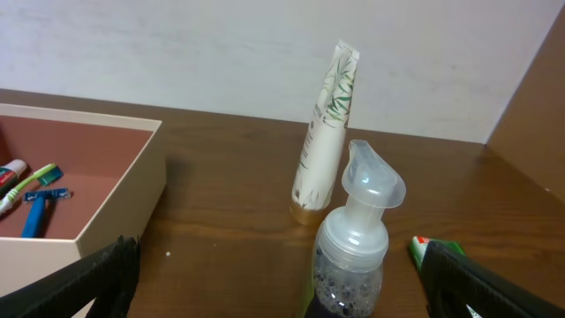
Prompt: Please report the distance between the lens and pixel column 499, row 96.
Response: About 61.5 cm from the camera.

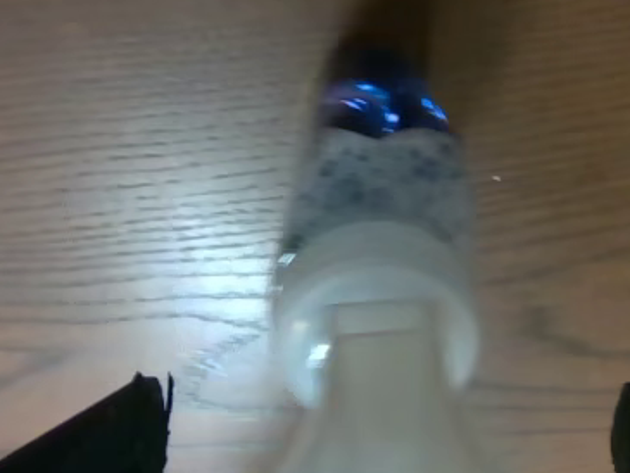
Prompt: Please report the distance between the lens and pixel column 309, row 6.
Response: About 19.7 cm from the camera.

